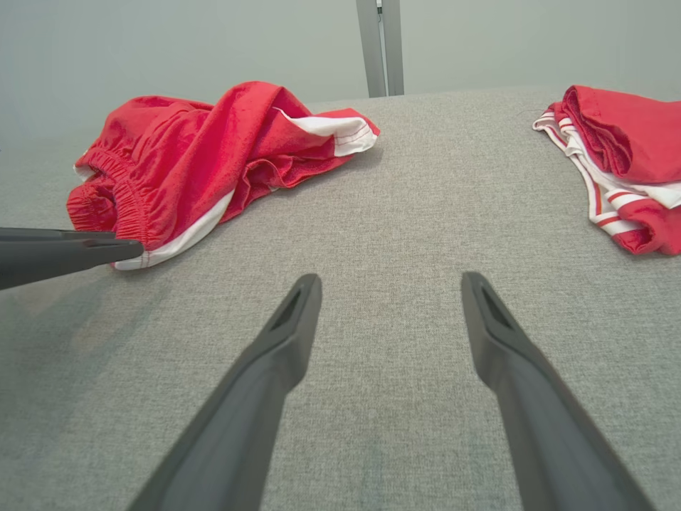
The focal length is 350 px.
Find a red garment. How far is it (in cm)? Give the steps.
Location: (186, 159)
Edge pixels: (72, 221), (296, 99)
Apparent size = √((296 - 72)² + (221 - 99)²) = 255 px
Physical size ≈ 19.3 cm
Distance = focal length · physical size / apparent size = 350 · 19.3 / 255 = 26.5 cm
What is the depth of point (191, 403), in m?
0.187
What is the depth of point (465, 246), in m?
0.231
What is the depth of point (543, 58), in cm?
66.0
